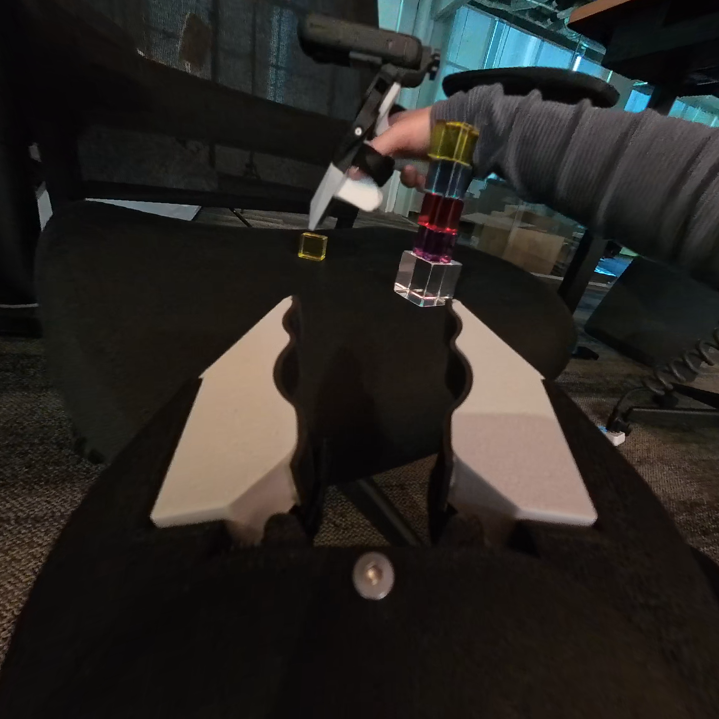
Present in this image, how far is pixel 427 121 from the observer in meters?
0.311

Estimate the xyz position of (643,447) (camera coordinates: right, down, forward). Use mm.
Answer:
(835, 249, 995)

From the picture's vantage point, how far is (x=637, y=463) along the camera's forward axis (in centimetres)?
92.9

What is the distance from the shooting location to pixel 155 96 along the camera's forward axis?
1.365 ft

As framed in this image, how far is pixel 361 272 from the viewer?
1.170 ft

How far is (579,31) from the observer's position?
91.1 centimetres

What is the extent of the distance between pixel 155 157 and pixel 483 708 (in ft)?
1.924

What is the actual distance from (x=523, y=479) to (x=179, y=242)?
1.098 ft

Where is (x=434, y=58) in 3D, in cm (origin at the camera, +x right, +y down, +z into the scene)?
(7.2, -28.4, 30.4)

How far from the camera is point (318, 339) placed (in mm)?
219

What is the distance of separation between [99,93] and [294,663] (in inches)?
21.93

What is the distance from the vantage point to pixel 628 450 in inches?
38.18

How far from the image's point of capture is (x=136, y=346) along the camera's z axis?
17.0 centimetres

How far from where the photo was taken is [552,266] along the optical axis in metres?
3.115

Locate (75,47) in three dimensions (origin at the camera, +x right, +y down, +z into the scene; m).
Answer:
(-0.290, -0.324, 0.355)

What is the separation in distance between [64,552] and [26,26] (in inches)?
20.19
